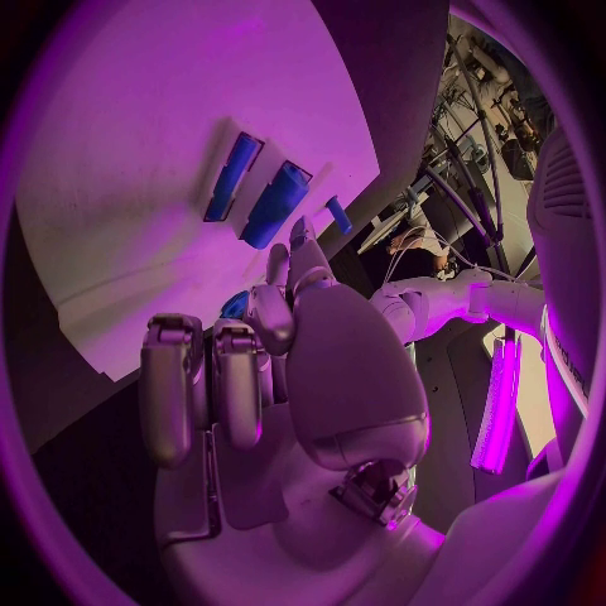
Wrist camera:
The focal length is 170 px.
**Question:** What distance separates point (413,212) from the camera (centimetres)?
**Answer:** Roughly 108.2 centimetres.

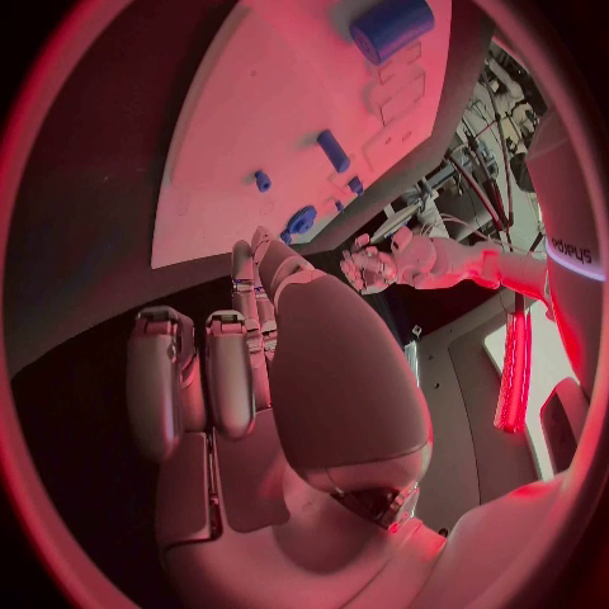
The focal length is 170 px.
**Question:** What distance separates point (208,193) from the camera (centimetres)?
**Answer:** Roughly 13.7 centimetres.

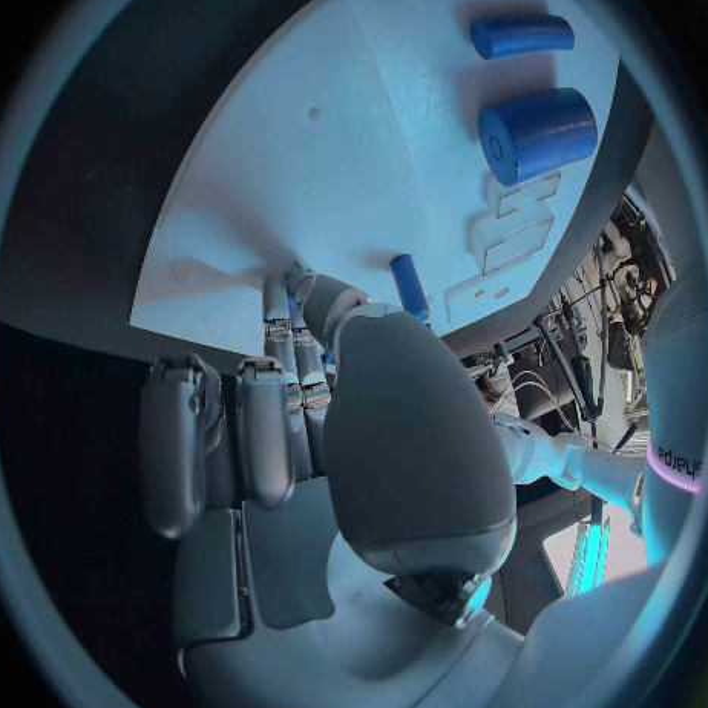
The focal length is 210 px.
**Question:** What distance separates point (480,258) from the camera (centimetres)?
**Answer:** Roughly 14.5 centimetres.

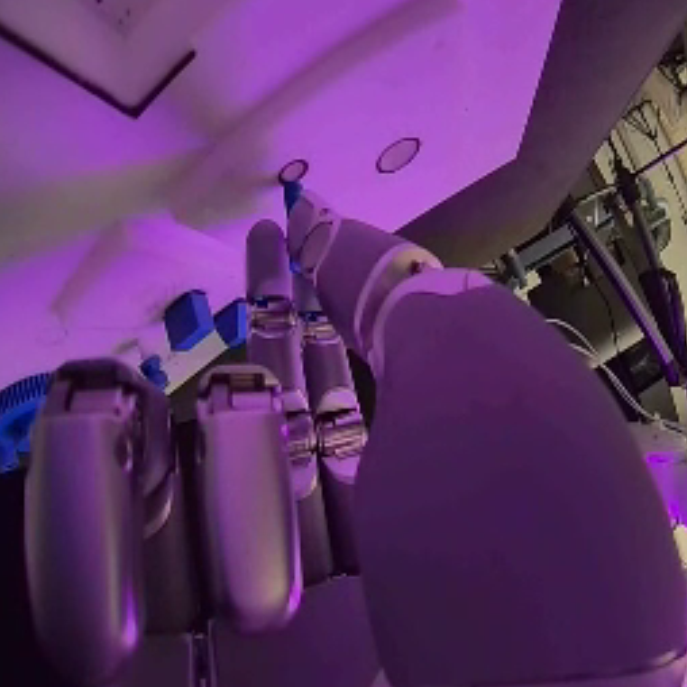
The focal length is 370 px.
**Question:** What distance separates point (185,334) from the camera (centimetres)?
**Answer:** Roughly 17.0 centimetres.

